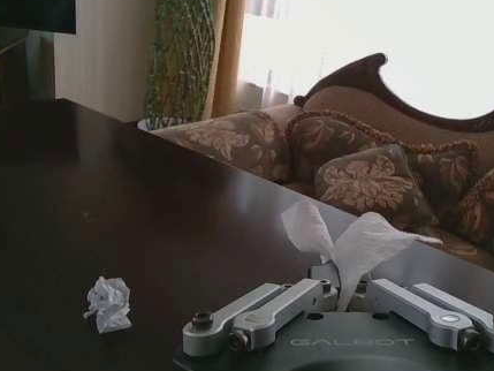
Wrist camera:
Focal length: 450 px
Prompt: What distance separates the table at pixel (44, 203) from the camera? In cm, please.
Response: The table at pixel (44, 203) sits about 49.2 cm away.

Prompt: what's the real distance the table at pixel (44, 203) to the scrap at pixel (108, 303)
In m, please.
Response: That's roughly 0.217 m.

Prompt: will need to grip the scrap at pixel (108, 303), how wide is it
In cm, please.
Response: I'd put it at 3.1 cm.

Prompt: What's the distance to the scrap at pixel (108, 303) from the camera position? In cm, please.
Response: Around 34.1 cm.

